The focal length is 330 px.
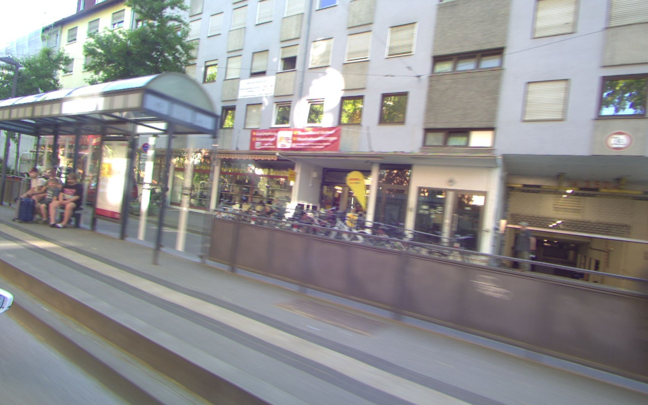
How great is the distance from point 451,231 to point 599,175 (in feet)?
21.2

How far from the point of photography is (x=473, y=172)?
12147 millimetres

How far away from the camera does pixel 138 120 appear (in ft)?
23.2

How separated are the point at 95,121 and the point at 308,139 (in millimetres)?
8150

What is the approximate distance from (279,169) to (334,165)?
589 cm

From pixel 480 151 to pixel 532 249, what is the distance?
3749mm

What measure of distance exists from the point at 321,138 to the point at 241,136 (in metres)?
6.33

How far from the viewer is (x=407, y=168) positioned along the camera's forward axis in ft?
48.2

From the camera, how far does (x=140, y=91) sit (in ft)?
15.7

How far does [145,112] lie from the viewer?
484cm

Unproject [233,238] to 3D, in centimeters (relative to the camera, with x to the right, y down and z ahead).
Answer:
(-154, 43, 555)

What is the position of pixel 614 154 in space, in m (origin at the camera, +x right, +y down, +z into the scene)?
(8.77, -1.66, 10.10)

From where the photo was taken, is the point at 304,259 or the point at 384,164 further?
the point at 384,164

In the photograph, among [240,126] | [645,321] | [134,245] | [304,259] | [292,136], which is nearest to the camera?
[645,321]

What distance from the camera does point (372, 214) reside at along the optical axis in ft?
46.4

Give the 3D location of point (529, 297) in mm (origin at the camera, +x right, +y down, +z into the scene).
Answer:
(2060, 830, 3361)

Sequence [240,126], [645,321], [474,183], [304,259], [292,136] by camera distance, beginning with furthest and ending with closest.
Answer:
[240,126] → [292,136] → [474,183] → [304,259] → [645,321]

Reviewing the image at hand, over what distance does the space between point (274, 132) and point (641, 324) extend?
46.4 ft

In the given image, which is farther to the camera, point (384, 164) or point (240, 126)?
point (240, 126)

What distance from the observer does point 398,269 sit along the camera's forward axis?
409 cm

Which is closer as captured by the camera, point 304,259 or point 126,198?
point 304,259

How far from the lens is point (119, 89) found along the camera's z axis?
5199 mm

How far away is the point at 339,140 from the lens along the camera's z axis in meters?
13.6
